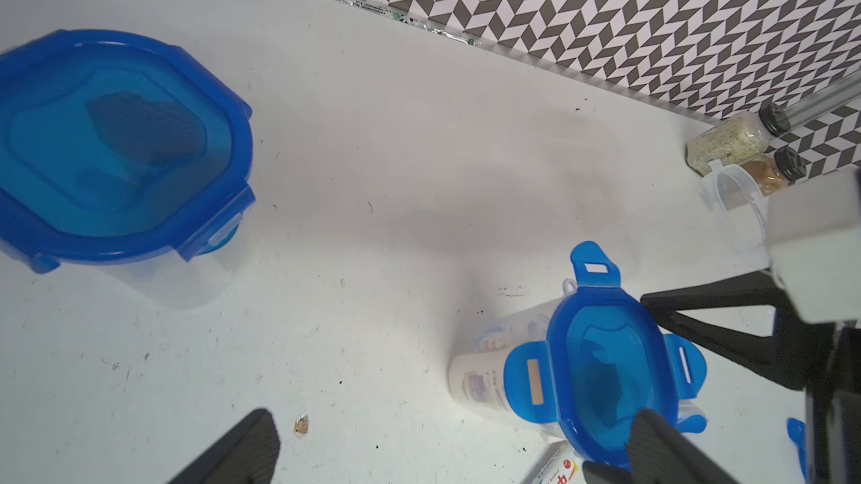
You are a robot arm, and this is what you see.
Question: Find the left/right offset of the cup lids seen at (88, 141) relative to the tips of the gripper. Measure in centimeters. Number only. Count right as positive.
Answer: -13.4

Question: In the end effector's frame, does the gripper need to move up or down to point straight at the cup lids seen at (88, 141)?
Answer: up

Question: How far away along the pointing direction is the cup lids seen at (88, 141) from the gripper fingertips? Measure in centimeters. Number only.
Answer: 7.4

